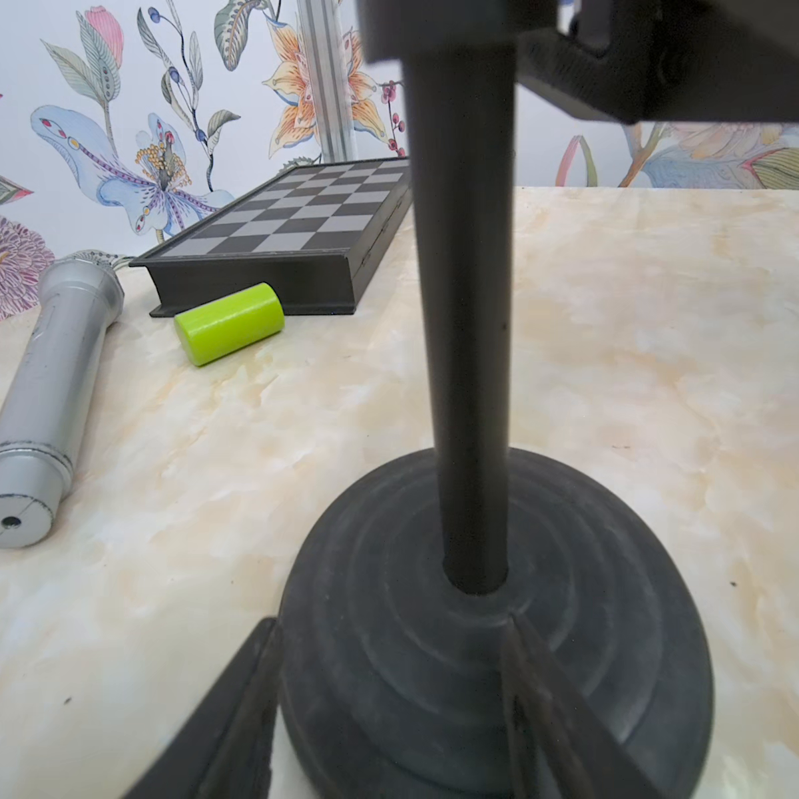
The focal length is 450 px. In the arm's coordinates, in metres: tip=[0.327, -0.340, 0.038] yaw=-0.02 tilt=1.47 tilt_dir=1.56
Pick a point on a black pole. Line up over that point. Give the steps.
Black pole: at (461, 84)
Where the gripper would land: (398, 658)
Gap right in the picture ≈ 0.019 m
Gap up in the picture ≈ 0.015 m
Picture right, in the arm's axes = (cos(yaw), sin(yaw)) = (cos(-0.02), sin(-0.02)) = (1.000, -0.020)
Picture up, in the arm's axes = (-sin(yaw), cos(yaw)) = (0.020, 1.000)
Move = gap right × picture right + gap up × picture up = 0.019 × (1.000, -0.020) + 0.015 × (0.020, 1.000) = (0.019, 0.015) m
New position = tip + move = (0.327, -0.340) + (0.019, 0.015) = (0.346, -0.325) m
Distance to move = √(0.019² + 0.015²) = 0.024 m
Lined up already (within 0.02 m)? 0.024 ≥ 0.02, so no
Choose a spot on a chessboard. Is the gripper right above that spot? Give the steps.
Chessboard: at (305, 234)
Where the gripper would land: (398, 658)
Gap right in the picture ≈ -0.063 m
Gap up in the picture ≈ 0.276 m
Picture right, in the arm's axes = (cos(yaw), sin(yaw)) = (cos(-0.02), sin(-0.02)) = (1.000, -0.020)
Picture up, in the arm's axes = (-sin(yaw), cos(yaw)) = (0.020, 1.000)
Move = gap right × picture right + gap up × picture up = -0.063 × (1.000, -0.020) + 0.276 × (0.020, 1.000) = (-0.057, 0.277) m
New position = tip + move = (0.327, -0.340) + (-0.057, 0.277) = (0.270, -0.063) m
Distance to move = √((-0.057)² + 0.277²) = 0.283 m
Lined up (within 0.02 m)? 0.283 ≥ 0.02, so no
